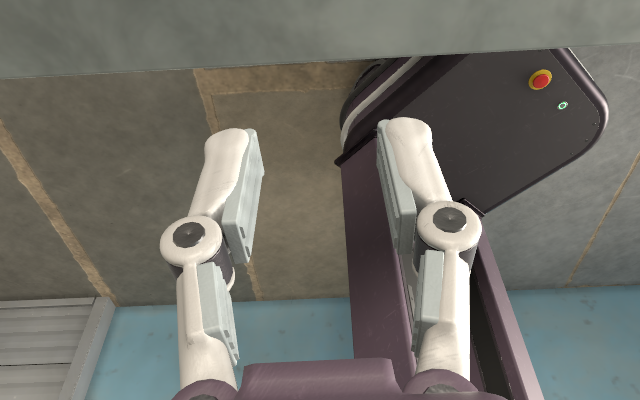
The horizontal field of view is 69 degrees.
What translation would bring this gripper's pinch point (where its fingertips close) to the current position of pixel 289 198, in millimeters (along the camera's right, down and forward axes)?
(-107, 2, 1502)

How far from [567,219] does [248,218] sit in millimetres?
1869

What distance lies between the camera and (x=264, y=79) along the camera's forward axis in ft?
4.237

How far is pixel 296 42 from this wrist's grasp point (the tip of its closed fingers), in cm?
30.9

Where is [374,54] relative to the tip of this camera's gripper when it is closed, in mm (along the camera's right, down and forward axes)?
(48, -121, 289)

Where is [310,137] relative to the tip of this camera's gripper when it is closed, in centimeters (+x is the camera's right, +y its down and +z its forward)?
(-2.9, -18.6, 131.5)

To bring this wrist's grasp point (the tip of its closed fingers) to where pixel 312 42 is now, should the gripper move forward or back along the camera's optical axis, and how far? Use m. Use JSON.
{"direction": "forward", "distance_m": 0.280}

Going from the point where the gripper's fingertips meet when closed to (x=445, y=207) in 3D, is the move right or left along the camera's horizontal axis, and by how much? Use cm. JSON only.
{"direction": "right", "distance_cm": 2.6}

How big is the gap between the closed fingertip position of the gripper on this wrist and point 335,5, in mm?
299

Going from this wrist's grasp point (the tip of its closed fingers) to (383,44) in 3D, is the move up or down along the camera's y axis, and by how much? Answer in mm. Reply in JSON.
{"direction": "up", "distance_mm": 128}

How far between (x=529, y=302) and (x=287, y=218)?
3.723ft

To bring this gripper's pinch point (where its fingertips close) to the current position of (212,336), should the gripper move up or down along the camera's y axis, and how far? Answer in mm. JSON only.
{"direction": "down", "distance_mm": 32}

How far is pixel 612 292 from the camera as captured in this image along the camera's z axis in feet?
6.613

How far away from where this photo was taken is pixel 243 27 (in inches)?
15.35

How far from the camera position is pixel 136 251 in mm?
1817

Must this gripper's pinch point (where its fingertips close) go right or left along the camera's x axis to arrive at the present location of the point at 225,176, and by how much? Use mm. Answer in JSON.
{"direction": "left", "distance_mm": 22}

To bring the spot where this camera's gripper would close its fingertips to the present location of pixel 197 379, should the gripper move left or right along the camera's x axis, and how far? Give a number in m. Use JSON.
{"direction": "left", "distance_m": 0.021}

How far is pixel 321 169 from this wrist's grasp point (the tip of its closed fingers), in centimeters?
141.2

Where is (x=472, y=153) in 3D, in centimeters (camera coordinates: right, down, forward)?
(37.6, -11.5, 114.0)

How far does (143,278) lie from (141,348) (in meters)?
0.294
